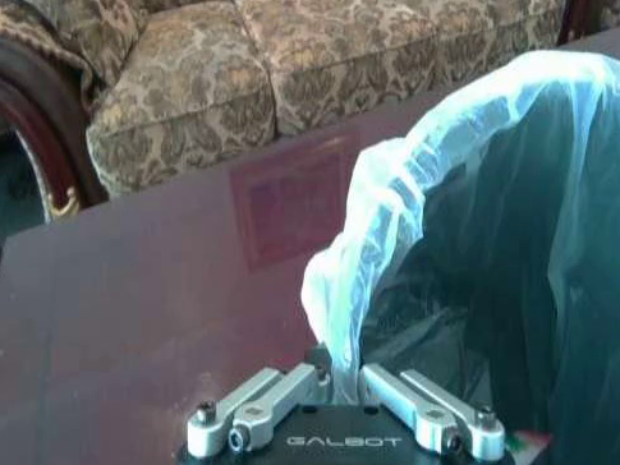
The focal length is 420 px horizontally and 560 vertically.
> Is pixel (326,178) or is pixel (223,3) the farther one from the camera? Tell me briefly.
For pixel (326,178) versus pixel (223,3), the deeper object is pixel (223,3).
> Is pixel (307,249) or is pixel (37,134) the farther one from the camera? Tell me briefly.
For pixel (307,249) versus pixel (37,134), the deeper object is pixel (37,134).
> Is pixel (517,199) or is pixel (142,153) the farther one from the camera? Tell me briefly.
For pixel (517,199) versus pixel (142,153), the deeper object is pixel (142,153).
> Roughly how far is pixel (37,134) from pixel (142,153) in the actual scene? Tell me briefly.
The distance of pixel (37,134) from pixel (142,153) is about 26.3 cm.
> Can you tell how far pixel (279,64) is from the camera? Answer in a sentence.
As far as I can tell, pixel (279,64) is 122.9 cm from the camera.
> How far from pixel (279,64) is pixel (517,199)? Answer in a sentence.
The segment joining pixel (517,199) and pixel (279,64) has a length of 104.2 cm.
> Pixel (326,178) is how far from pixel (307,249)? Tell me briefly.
From pixel (307,249) to pixel (326,178) it is 15.8 cm.
